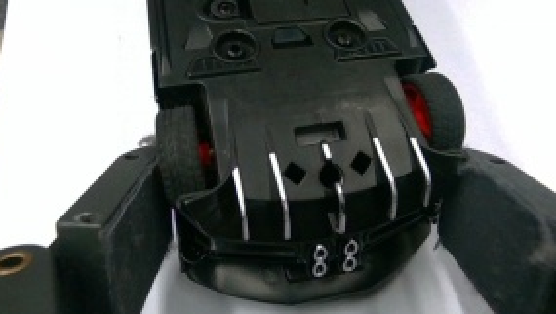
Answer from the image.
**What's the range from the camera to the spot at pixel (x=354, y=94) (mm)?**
83 millimetres

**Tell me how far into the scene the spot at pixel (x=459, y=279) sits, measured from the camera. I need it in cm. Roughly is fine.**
11 centimetres

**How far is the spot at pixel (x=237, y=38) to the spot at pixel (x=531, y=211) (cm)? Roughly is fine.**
6 centimetres

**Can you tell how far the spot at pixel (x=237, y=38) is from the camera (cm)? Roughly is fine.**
9 centimetres

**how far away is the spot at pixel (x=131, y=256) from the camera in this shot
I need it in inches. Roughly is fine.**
3 inches

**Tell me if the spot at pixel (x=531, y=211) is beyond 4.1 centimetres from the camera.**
yes

